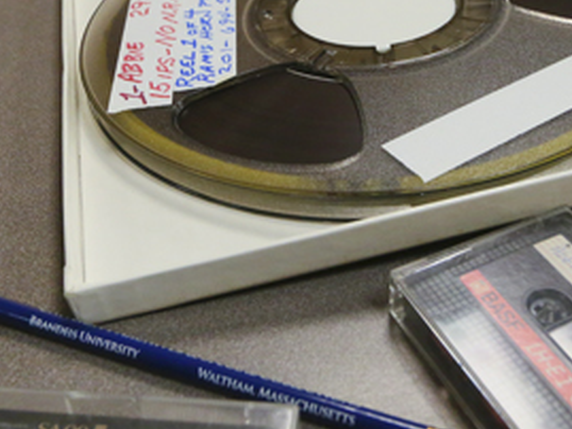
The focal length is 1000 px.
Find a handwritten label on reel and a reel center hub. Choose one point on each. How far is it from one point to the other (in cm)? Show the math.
Handwritten label on reel: pixel (175, 37), depth ≈ 42.6 cm
Reel center hub: pixel (375, 9), depth ≈ 45.2 cm
Offset in the image plane ≈ 8.7 cm
Depth offset = 45.2 - 42.6 = 2.6 cm
Total distance = √(offset in the image plane² + depth offset²) = √(8.7² + 2.6²) = 9.1 cm
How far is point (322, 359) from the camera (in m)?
0.322
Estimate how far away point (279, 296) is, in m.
0.344
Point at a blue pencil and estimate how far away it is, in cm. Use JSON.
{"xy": [234, 383], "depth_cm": 31.0}
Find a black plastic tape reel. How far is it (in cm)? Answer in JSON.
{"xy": [405, 86], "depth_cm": 38.8}
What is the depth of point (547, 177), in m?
0.343
